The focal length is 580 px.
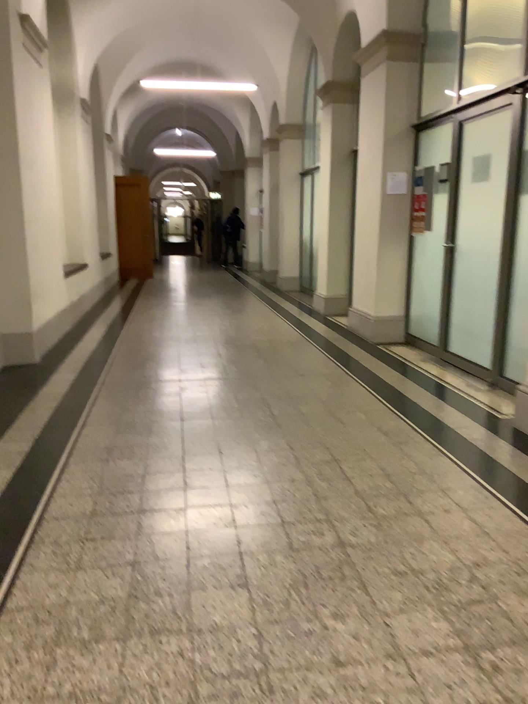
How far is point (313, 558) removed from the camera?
2.19 metres

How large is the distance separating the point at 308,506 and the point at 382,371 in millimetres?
2491

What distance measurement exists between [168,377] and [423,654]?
3.33 metres

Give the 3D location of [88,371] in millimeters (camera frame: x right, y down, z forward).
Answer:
(-1468, 227, 4895)

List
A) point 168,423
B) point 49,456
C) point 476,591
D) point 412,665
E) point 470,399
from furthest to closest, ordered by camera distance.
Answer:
point 470,399
point 168,423
point 49,456
point 476,591
point 412,665

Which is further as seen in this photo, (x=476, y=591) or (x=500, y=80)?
(x=500, y=80)

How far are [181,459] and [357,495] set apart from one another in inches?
38.2

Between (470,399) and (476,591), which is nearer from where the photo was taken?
(476,591)

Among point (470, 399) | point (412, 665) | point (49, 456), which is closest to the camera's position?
point (412, 665)

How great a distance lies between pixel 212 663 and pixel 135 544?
0.72 meters

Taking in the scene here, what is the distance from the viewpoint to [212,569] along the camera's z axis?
83.3 inches

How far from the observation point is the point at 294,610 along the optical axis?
1889 millimetres

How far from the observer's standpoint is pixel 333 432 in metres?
3.54

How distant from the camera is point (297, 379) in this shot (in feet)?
15.4

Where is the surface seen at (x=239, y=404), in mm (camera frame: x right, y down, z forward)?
(-165, 418, 4066)

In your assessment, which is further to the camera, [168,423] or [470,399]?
[470,399]

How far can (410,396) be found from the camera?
167 inches

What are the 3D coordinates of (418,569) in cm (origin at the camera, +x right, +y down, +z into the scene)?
(56, 82, 212)

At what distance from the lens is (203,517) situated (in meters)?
2.50

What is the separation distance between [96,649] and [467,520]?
156cm

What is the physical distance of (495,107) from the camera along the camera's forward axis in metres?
4.41

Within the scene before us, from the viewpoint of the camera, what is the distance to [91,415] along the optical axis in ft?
12.6

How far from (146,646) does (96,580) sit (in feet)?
1.32
